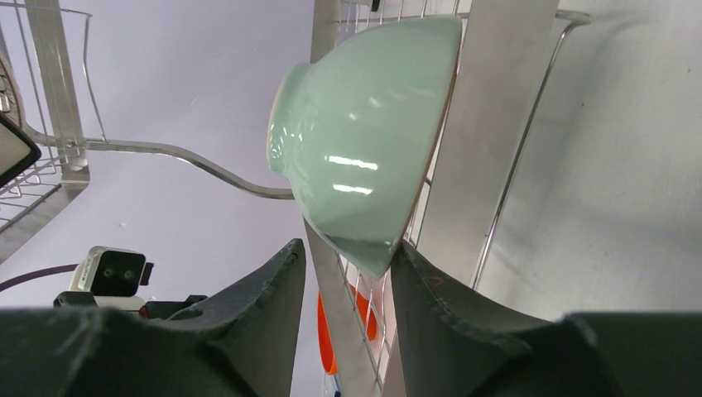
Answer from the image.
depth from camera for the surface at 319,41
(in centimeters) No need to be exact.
43
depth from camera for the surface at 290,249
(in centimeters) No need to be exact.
13
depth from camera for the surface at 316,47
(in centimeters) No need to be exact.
43
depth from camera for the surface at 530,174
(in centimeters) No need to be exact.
18
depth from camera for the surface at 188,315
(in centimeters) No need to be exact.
7
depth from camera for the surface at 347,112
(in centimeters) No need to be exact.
12
